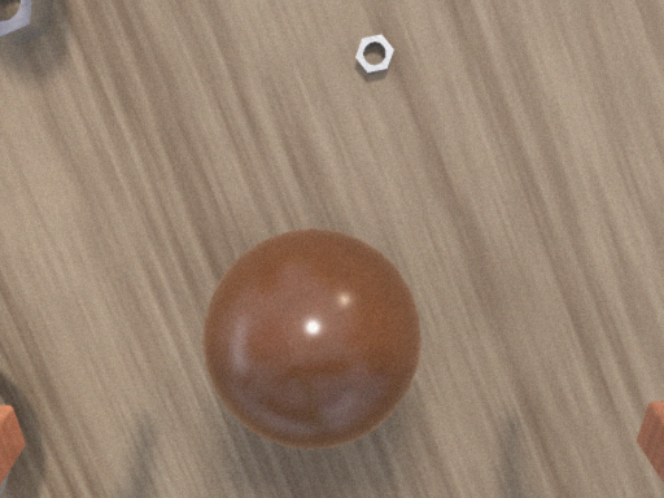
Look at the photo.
To get my fingers lined up with the ball near [311, 339], which way and how far do I move sideways?
left: 0.4 cm
left/right distance from the fingertips to the nut near [370, 43]
right: 1.2 cm
Report the distance the ball near [311, 339] lies ahead of the fingertips along the gripper's heading.
2.6 cm
Estimate the sideways and vertical offset of the spot at pixel [365, 156] from the gripper's line of sight.
right: 1.1 cm, up: 1.8 cm
Verify: TCP axis passes within 4.4 cm of the spot at pixel [410, 153]. Write 1 for yes and 0 for no.
1
What's the z-distance of the spot at pixel [410, 153] from the camera?
17.0 cm
how far forward must the claw go to be level with the nut near [370, 43]
9.9 cm
